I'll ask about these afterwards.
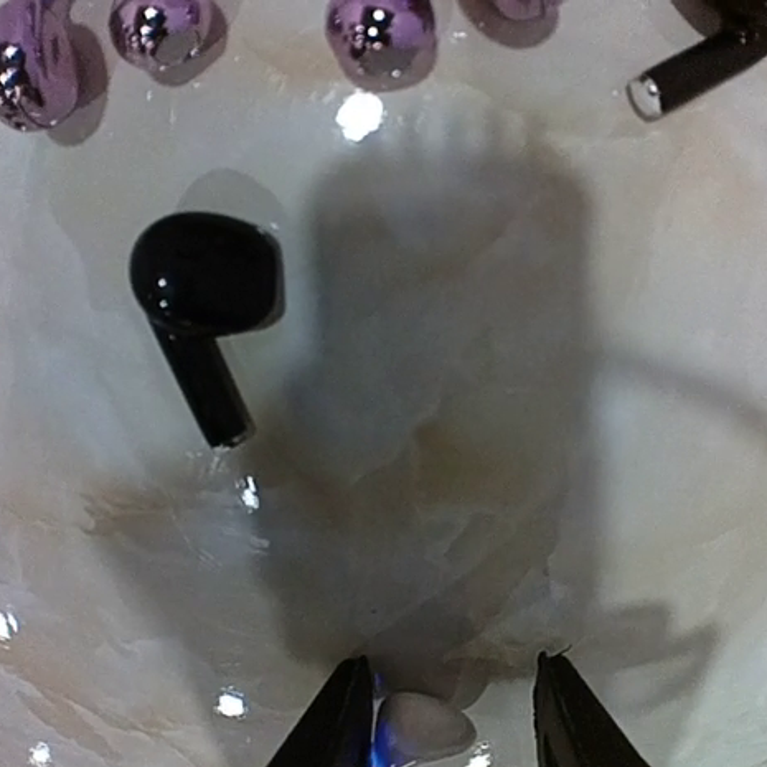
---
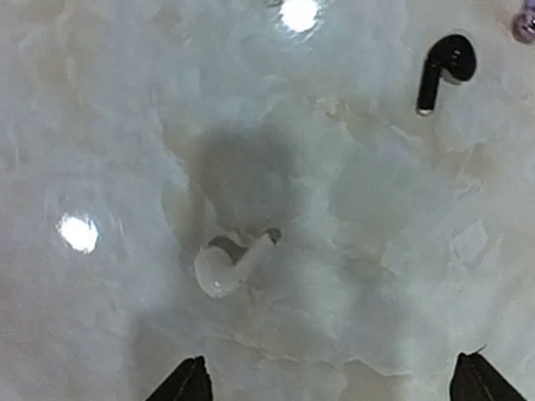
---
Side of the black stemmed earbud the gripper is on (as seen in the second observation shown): left
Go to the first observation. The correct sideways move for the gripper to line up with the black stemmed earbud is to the left.
